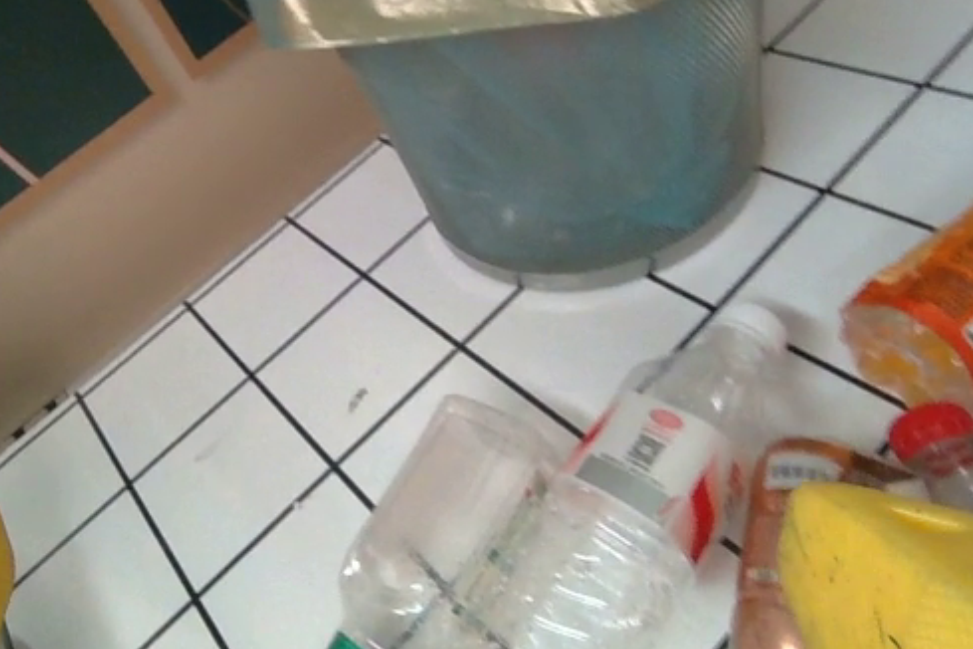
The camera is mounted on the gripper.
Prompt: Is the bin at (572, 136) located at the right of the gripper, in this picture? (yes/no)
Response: yes

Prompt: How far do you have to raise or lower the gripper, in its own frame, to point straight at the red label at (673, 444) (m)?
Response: 0.137 down

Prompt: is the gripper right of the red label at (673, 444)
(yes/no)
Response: no

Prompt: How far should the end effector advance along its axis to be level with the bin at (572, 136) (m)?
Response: 0.275

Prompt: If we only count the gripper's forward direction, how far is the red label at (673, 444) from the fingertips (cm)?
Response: 17.4

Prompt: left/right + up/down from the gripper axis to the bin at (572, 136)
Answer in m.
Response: 0.088 right / 0.044 down

